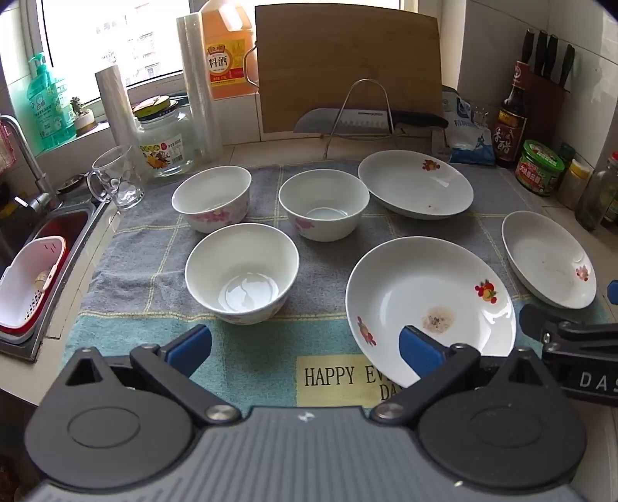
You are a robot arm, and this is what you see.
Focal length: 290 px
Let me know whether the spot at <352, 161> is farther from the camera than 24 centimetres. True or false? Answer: True
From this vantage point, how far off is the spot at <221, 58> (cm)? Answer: 44.1 centimetres
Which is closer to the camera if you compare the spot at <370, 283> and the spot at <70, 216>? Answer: The spot at <370, 283>
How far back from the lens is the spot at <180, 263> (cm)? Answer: 34.0 centimetres
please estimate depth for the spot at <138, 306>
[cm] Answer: 30.0 centimetres
